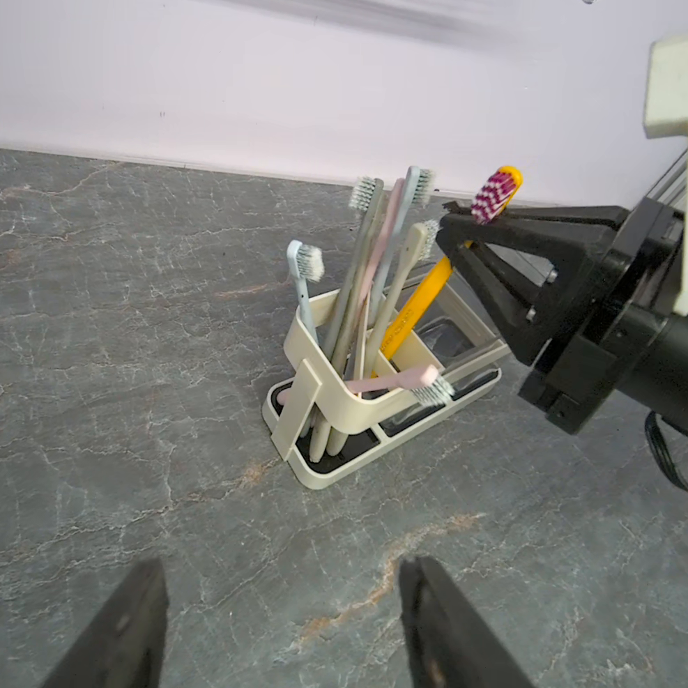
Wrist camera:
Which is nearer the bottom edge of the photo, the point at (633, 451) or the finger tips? The finger tips are nearer the bottom of the photo than the point at (633, 451).
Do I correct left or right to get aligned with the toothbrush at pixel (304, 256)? Right, judging by the image.
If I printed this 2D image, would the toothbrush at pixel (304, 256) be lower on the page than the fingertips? No.
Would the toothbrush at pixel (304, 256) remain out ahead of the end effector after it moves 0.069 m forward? Yes.
